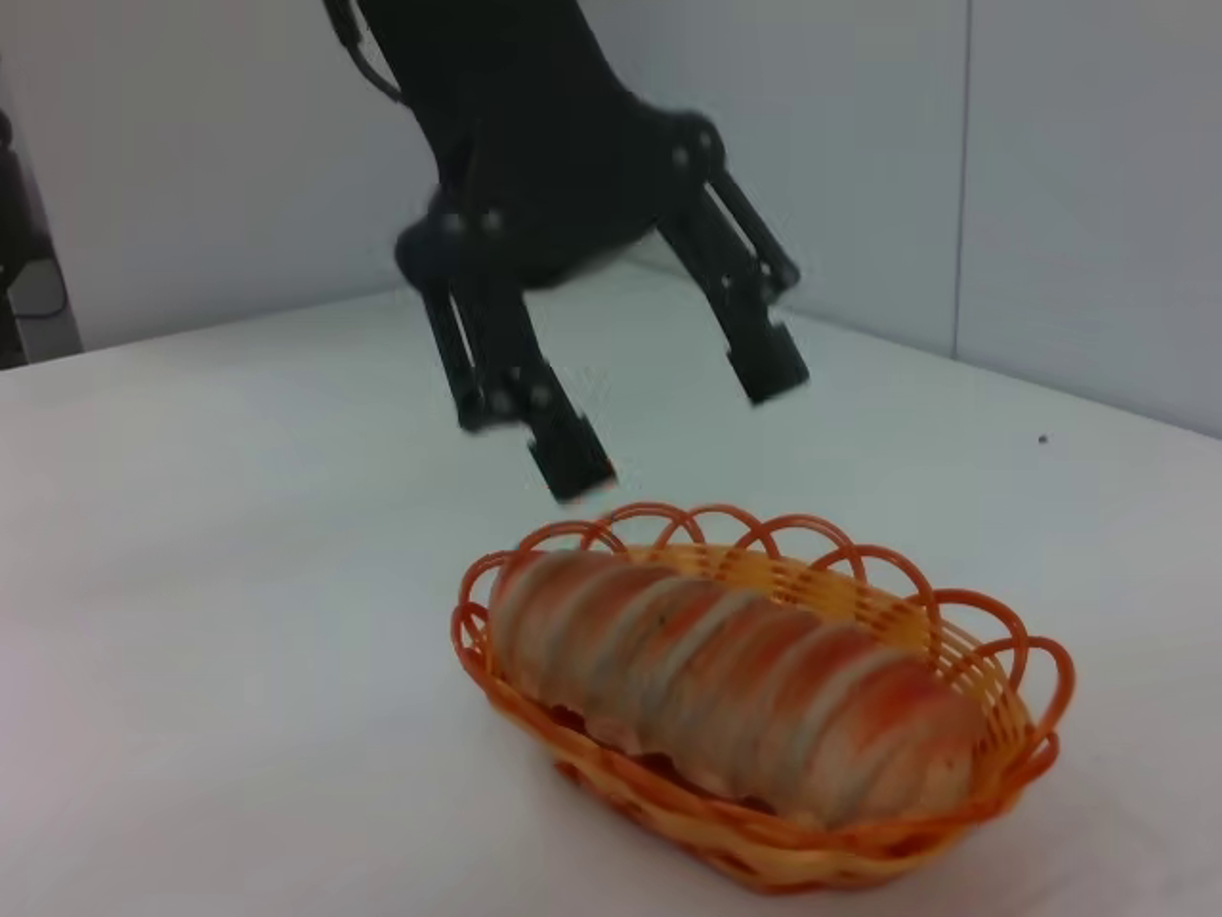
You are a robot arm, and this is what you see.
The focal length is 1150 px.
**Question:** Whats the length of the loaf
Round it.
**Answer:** 0.13m

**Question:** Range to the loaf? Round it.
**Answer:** 0.27m

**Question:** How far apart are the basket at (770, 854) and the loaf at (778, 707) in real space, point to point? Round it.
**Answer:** 0.03m

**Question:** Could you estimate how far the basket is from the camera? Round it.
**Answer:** 0.26m

